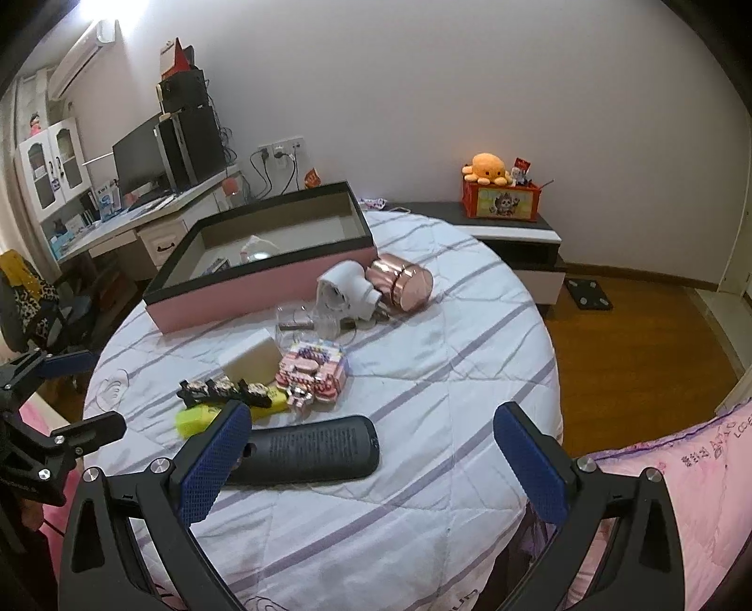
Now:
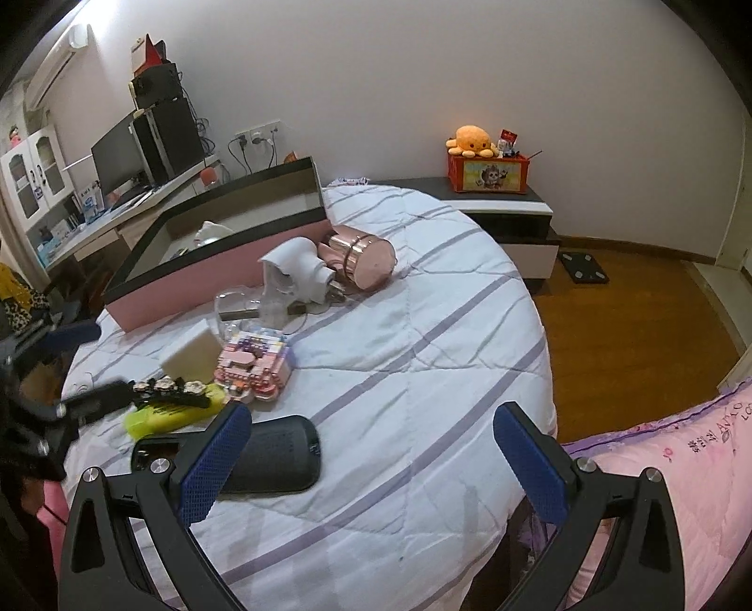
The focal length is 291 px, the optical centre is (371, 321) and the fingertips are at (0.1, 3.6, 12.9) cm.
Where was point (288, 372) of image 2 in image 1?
[344, 379]
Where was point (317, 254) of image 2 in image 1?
[365, 277]
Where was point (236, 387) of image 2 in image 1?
[300, 390]
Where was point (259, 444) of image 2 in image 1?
[321, 439]
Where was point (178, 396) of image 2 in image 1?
[239, 397]
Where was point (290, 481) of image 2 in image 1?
[352, 470]
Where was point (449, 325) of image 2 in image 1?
[479, 344]
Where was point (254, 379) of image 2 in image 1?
[318, 383]
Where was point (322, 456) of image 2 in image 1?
[380, 449]
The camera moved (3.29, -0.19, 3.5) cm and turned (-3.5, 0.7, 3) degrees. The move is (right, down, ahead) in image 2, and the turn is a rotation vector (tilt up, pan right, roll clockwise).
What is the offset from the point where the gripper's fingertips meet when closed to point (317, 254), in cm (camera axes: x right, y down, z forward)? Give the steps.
In image 1: (365, 277)
Lens distortion: small
Corrected for the turn = (365, 277) rotated by (3.5, -0.7, -3) degrees = (359, 259)
Disparity in x = 359 - 317 = 42 px
Pixels from centre = 359 - 371 = -12 px
Depth = (focal length * move right - pixels from centre * move ahead) / disparity = (291 * 3.29 - (-12) * 3.5) / 42 = (957.39 - (-42)) / 42 = 999.39 / 42 = 23.8 cm
Right of the camera: about -4.5 cm
Down from the camera: about -5.7 cm
From the fingertips = (right, down, depth) - fingertips = (-4.5, -5.7, 23.8) - (0.1, 3.6, 12.9) = (-4.6, -9.3, 10.9) cm
Is that point where the fingertips would close? no
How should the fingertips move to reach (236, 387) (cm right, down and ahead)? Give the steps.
In image 1: (300, 390)
Lens distortion: too large to triangulate
Depth by eye: about 16.1 cm
Right of the camera: about -8.2 cm
Down from the camera: about 4.0 cm
From the fingertips = (right, down, depth) - fingertips = (-8.2, 4.0, 16.1) - (0.1, 3.6, 12.9) = (-8.3, 0.4, 3.2) cm
Is that point where the fingertips would close? no
